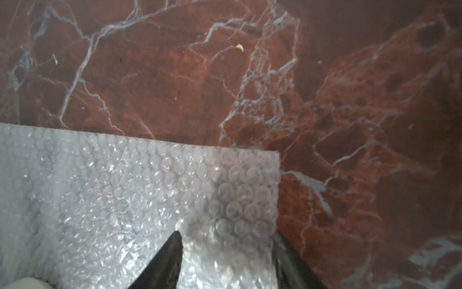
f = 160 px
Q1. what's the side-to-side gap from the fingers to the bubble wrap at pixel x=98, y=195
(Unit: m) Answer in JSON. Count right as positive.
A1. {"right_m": -0.106}

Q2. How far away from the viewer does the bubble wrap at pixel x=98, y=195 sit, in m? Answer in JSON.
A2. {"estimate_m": 0.134}

